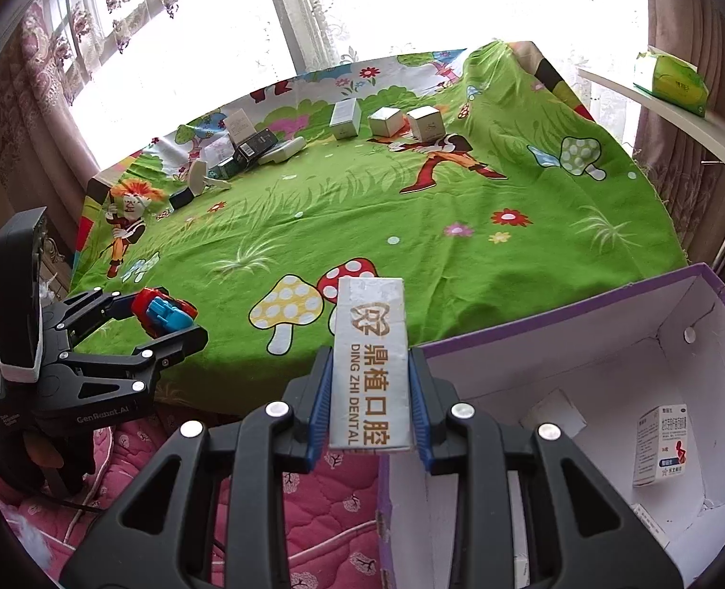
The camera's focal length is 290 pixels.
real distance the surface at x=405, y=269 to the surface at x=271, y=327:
0.111 meters
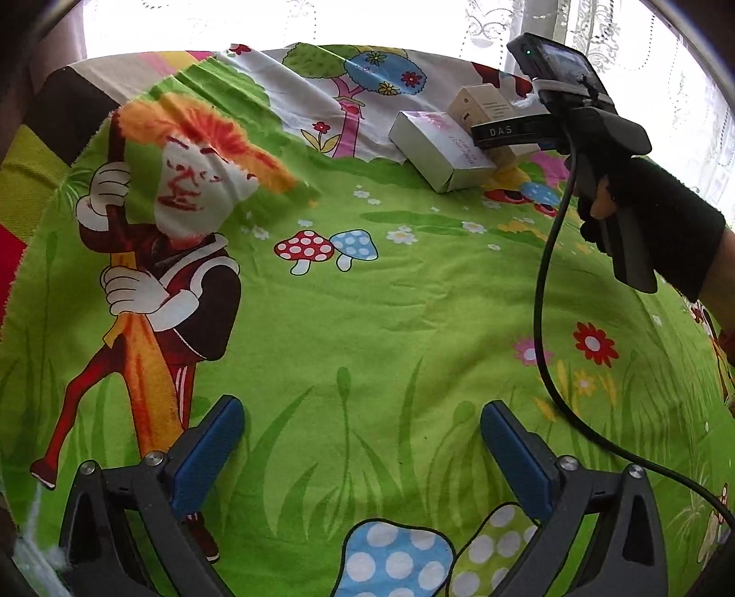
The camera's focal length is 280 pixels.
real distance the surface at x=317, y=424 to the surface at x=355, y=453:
0.020 meters
